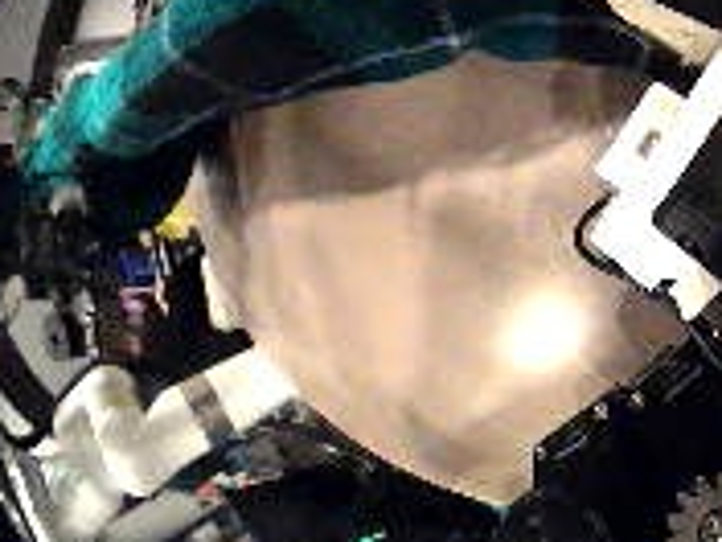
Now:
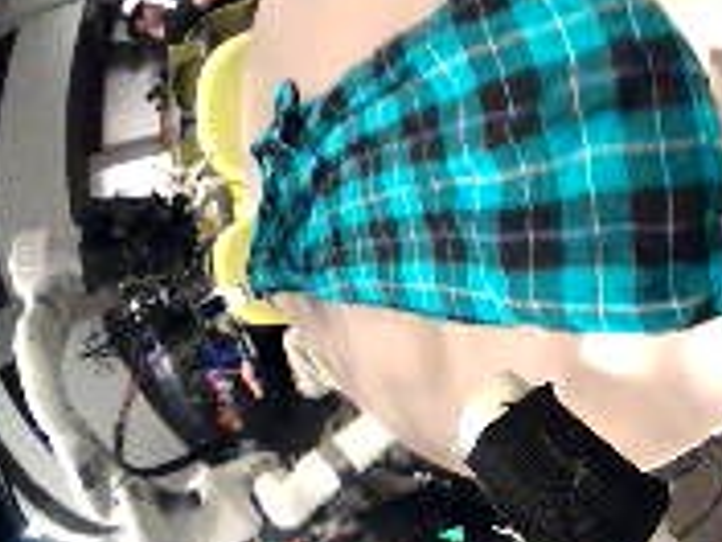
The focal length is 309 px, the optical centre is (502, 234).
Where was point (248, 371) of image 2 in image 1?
[160, 289]
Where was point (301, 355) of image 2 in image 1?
[218, 280]
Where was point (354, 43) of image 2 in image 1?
out of view
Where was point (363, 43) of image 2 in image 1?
out of view
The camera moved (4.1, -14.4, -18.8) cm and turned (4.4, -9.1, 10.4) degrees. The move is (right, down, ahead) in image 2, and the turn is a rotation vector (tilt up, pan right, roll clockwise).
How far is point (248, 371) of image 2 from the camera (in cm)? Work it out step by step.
Match in image 1: (160, 289)
Lens distortion: too large to triangulate
Estimated depth ≈ 139.8 cm
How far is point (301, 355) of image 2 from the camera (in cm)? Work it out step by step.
Match in image 1: (218, 280)
Lens distortion: too large to triangulate
Estimated depth ≈ 150.3 cm
